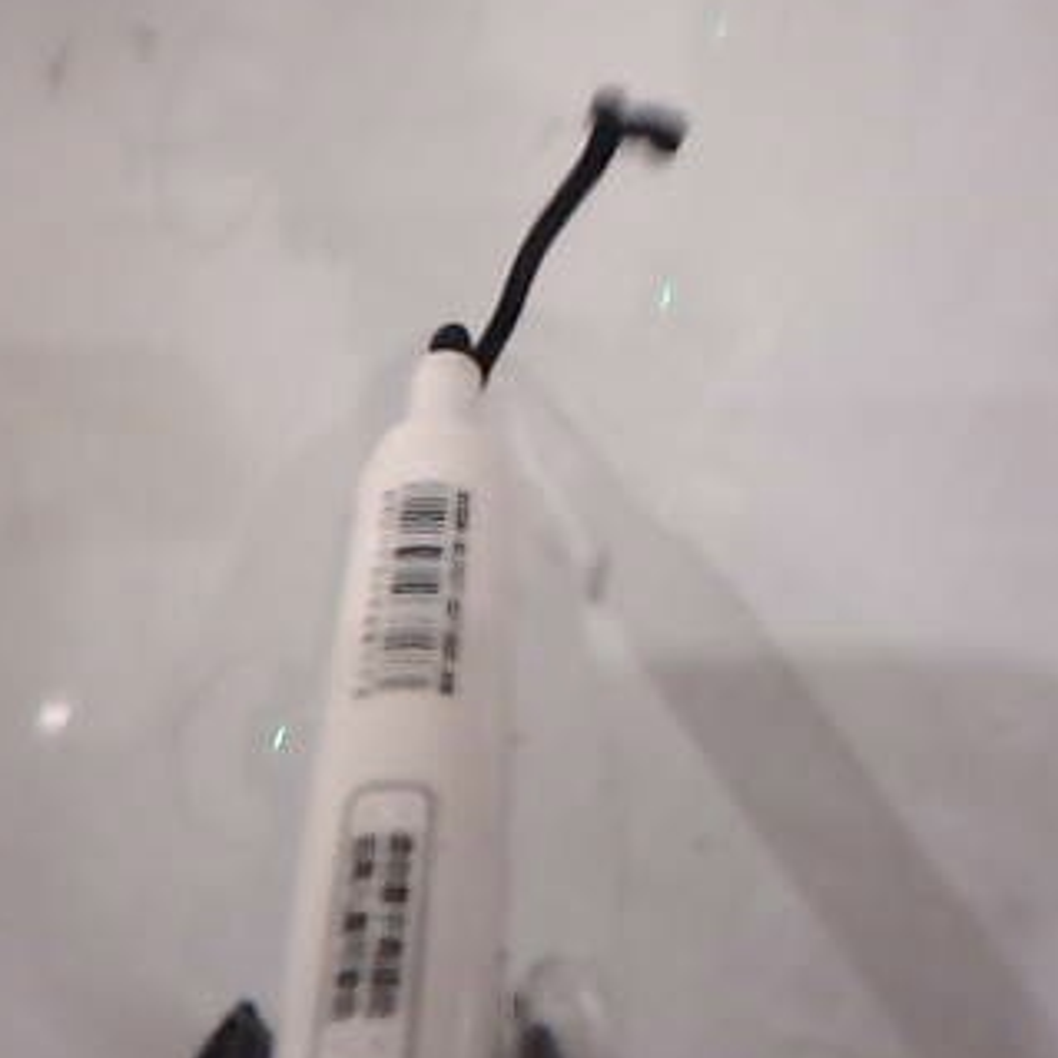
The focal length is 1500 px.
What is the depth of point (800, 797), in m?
0.164
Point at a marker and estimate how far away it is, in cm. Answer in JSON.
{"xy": [393, 787], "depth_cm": 10.6}
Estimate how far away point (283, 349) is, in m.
0.177
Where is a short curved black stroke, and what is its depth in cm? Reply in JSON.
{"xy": [538, 237], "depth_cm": 16.0}
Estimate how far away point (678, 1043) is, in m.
0.179
